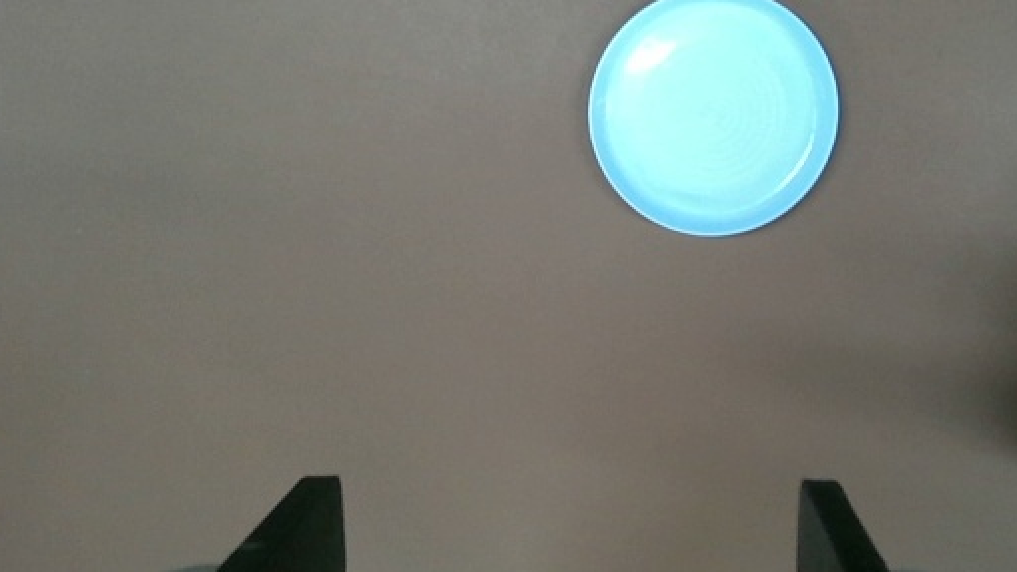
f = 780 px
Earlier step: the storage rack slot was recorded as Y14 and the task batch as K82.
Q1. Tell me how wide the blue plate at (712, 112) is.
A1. 0.185 m.

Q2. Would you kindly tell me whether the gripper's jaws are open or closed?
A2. The gripper's jaws are open.

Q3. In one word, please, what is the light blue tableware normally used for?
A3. Serving

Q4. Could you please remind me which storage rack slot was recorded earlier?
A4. Slot Y14

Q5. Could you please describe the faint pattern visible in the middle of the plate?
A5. It has faint concentric rings.

